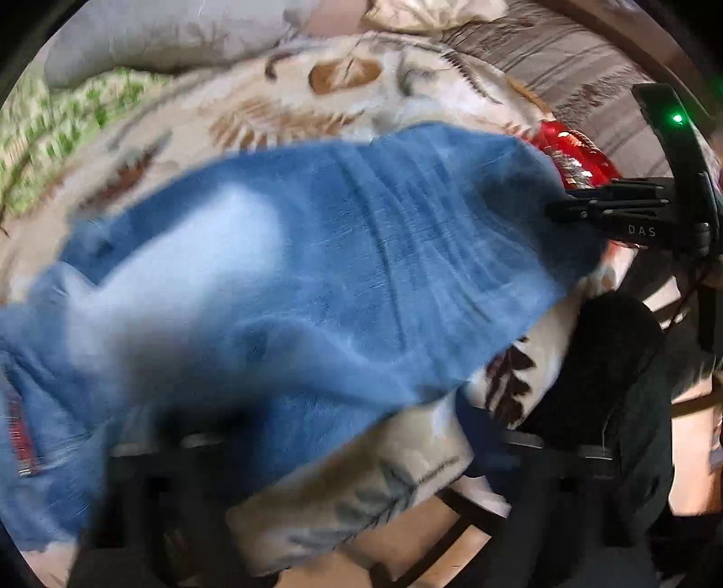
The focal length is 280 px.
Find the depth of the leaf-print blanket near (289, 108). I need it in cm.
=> It's 23.7 cm away.
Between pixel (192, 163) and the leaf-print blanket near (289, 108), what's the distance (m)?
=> ~0.123 m
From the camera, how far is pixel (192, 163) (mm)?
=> Maybe 193 mm.
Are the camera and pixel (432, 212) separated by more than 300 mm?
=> Nope.
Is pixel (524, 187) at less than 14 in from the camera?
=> Yep.
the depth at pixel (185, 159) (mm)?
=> The camera is 194 mm from pixel (185, 159).
